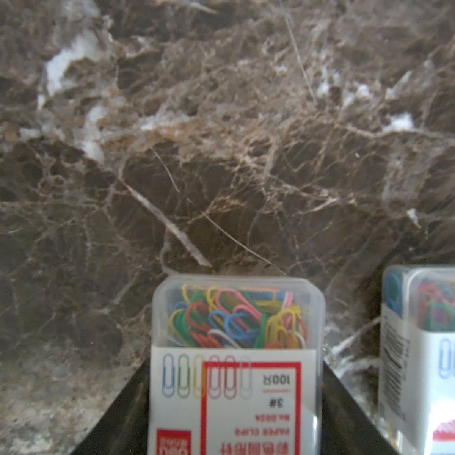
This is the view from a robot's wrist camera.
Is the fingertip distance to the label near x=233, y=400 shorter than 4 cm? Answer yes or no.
Yes
